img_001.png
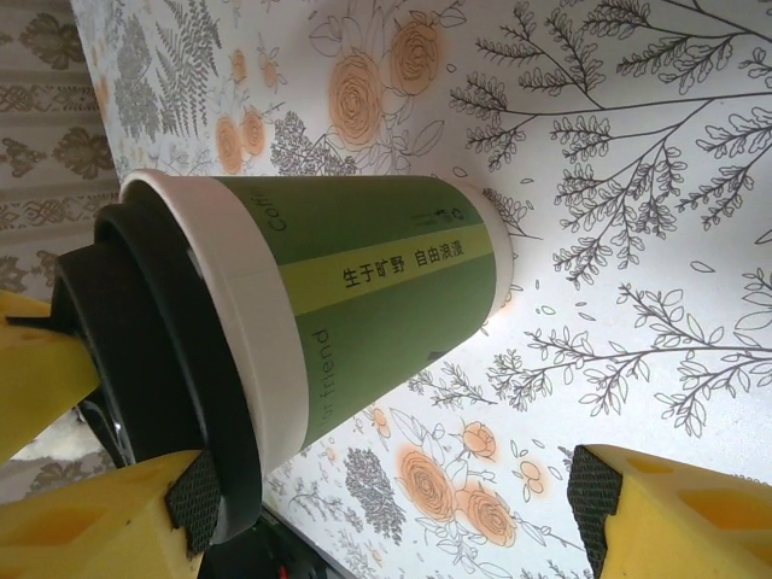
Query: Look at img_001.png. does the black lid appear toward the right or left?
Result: left
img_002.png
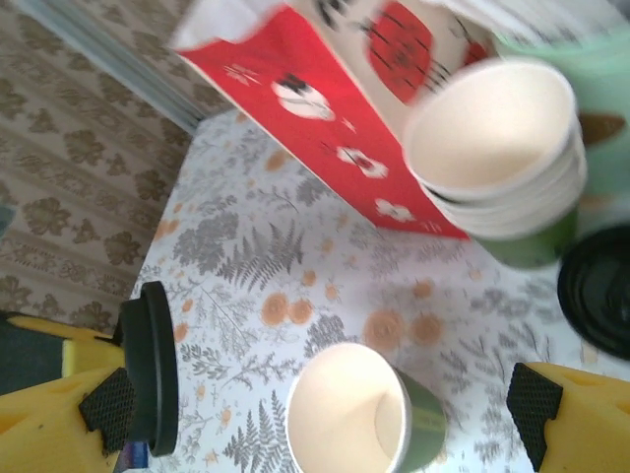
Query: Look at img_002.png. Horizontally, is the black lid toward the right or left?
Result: right
